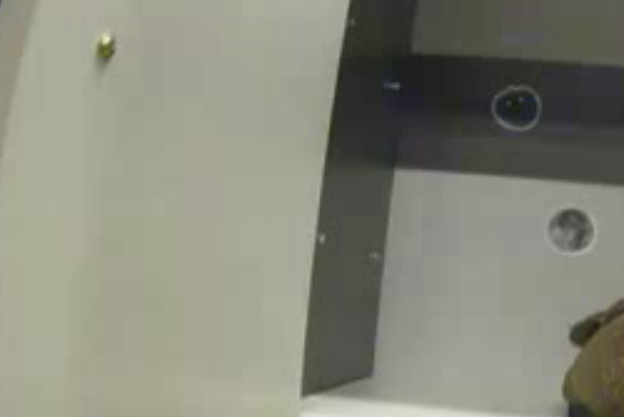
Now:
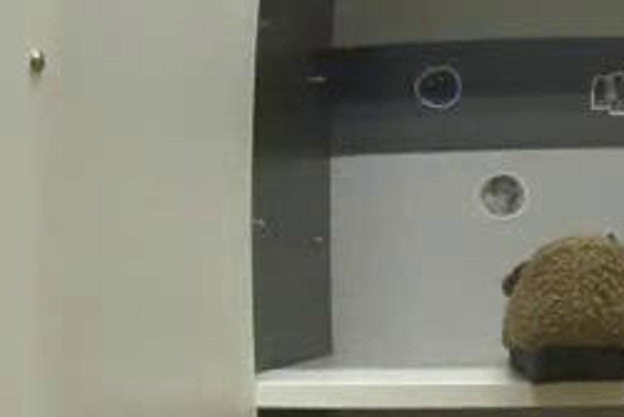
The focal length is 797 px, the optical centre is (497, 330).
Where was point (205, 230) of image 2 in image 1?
[266, 247]
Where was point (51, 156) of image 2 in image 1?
[109, 157]
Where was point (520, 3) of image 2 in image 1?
[613, 29]
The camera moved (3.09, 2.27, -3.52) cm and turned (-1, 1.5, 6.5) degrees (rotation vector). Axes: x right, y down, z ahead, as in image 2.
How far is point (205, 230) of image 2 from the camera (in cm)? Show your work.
Same point in image 1: (266, 247)
Lens distortion: too large to triangulate
Estimated depth ≈ 42.7 cm
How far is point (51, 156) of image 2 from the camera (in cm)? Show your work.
Same point in image 1: (109, 157)
Lens distortion: too large to triangulate
Estimated depth ≈ 26.8 cm
